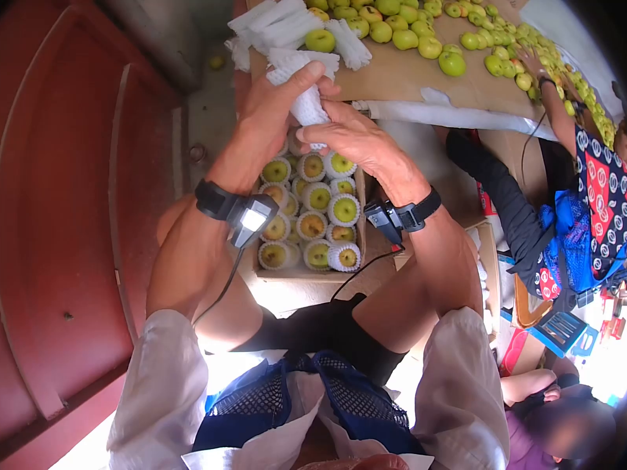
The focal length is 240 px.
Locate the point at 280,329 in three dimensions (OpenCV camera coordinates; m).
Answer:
(-0.079, 0.232, 0.554)

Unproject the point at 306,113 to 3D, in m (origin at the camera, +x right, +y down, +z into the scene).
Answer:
(-0.005, -0.145, 0.262)

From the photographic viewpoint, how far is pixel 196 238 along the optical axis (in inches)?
10.14

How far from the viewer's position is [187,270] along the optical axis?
262 millimetres

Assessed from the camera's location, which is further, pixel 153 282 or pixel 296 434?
pixel 153 282

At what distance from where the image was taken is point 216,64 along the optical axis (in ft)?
2.55

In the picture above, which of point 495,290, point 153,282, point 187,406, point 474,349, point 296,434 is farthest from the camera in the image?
point 495,290

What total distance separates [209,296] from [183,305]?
56 mm

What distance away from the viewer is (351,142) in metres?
0.25

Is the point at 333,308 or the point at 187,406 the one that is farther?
the point at 333,308

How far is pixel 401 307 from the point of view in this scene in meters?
0.40

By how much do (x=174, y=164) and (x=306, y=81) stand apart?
2.308ft

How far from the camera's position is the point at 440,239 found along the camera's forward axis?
26.9 cm

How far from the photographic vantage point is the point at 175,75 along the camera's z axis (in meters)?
0.65

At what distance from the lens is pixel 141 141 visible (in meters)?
0.52

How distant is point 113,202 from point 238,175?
0.40 metres

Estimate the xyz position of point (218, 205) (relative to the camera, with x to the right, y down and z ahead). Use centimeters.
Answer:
(-10.3, -3.3, 24.8)

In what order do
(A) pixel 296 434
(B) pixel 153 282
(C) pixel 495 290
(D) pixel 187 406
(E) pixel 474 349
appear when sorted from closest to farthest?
1. (A) pixel 296 434
2. (D) pixel 187 406
3. (E) pixel 474 349
4. (B) pixel 153 282
5. (C) pixel 495 290

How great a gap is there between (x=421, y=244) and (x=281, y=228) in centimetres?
37.9

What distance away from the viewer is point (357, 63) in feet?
1.26

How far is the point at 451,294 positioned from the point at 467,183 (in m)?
0.78

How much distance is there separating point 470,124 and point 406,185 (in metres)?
0.36
